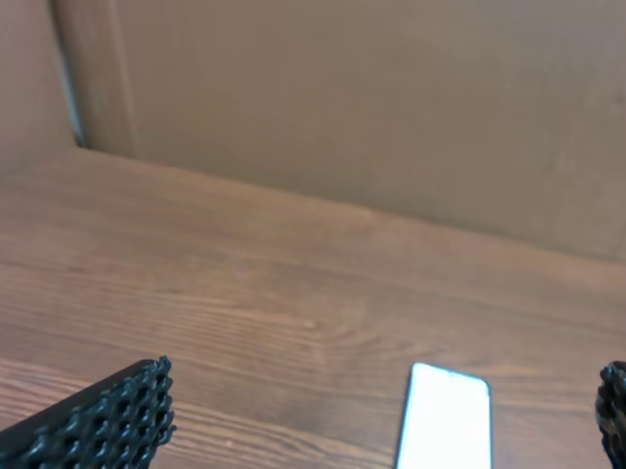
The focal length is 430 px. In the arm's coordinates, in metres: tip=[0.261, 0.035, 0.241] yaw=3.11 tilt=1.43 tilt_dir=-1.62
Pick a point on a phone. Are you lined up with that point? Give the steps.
Phone: at (446, 417)
Going straight down, the gripper lands: below the image
Offset right in the image: about 0.107 m
Offset up in the image: about 0.152 m
Image right, in the arm's axes = (cos(yaw), sin(yaw)) = (cos(3.11), sin(3.11)) = (-1.000, 0.032)
Image up, in the arm's axes = (-sin(yaw), cos(yaw)) = (-0.032, -1.000)
Move = offset right * image right + offset up * image up = 0.107 * (-1.000, 0.032) + 0.152 * (-0.032, -1.000) = (-0.112, -0.149) m
New position = tip + move = (0.261, 0.035) + (-0.112, -0.149) = (0.149, -0.114) m
Distance to move = sqrt((-0.112)^2 + (-0.149)^2) = 0.186 m
Lined up (within 0.02 m)? 0.186 >= 0.02, so no
